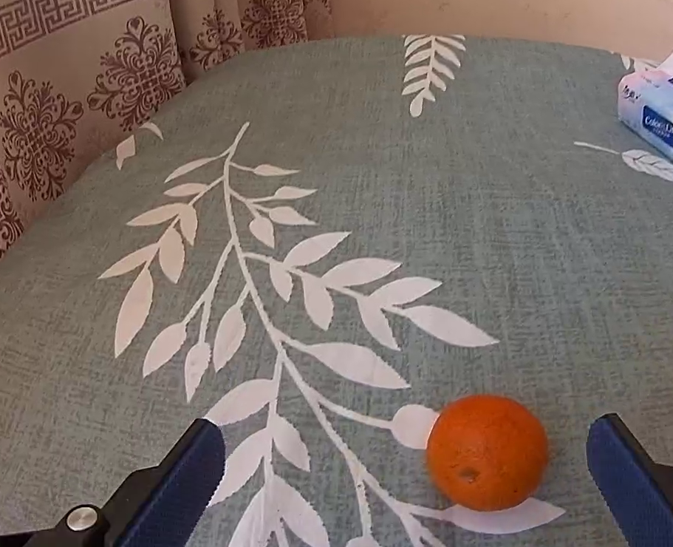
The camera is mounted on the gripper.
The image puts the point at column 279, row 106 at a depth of 0.387 metres.
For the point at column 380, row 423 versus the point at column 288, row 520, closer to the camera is the point at column 288, row 520.
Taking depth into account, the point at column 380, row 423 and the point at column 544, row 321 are 0.088 metres apart.
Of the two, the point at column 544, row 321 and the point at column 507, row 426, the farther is the point at column 544, row 321.
